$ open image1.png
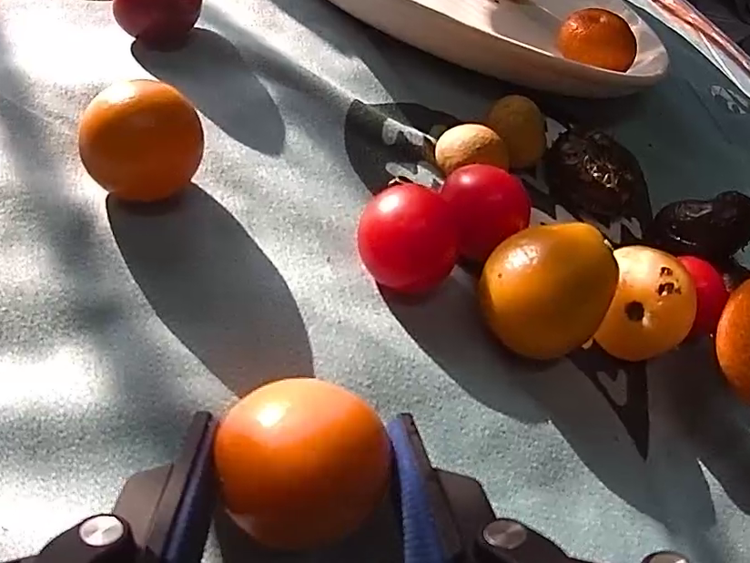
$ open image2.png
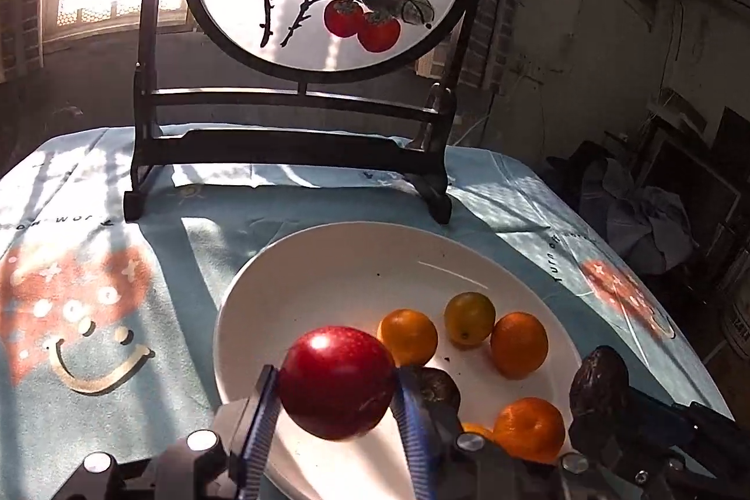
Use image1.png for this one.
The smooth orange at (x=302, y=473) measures 34 mm across.
